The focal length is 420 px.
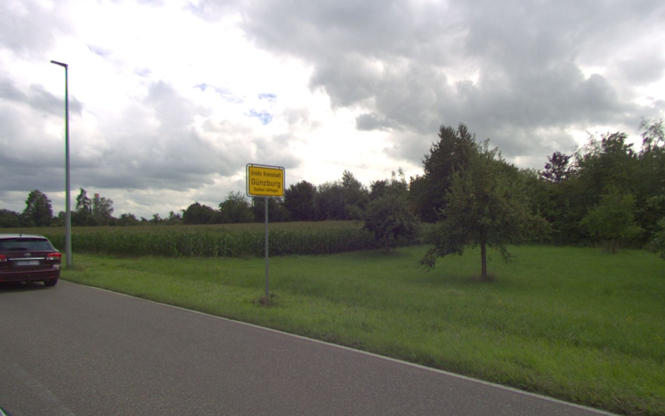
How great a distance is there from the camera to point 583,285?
49.4 ft

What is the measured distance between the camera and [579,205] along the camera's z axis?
41225mm

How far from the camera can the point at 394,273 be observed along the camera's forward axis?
1873 cm

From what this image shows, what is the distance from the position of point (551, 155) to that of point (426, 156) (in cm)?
1807

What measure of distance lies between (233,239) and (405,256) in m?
12.6

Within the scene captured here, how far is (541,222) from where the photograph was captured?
14.4 metres

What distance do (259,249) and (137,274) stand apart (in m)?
13.4

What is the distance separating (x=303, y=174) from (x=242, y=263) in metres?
15.5

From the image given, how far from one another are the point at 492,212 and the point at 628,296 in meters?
5.22

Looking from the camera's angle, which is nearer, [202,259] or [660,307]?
[660,307]

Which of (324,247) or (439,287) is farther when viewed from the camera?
(324,247)

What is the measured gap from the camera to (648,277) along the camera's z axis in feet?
57.9

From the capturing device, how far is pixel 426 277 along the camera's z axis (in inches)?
703

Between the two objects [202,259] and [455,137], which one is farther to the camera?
[455,137]

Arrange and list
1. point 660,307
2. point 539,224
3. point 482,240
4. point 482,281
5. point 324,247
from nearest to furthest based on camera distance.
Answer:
point 660,307 < point 539,224 < point 482,281 < point 482,240 < point 324,247

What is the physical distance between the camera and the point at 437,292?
11.6 m

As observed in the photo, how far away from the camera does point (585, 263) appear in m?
23.9

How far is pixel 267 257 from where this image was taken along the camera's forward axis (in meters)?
29.3

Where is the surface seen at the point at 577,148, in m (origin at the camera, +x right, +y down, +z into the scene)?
(26.75, -6.26, 45.24)

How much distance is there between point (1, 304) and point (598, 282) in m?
18.8

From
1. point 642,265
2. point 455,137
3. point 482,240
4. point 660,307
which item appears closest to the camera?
point 660,307

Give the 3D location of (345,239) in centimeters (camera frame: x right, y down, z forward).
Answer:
(109, 249, 3382)

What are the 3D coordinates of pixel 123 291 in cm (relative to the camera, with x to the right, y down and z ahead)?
(-532, 206, 1083)
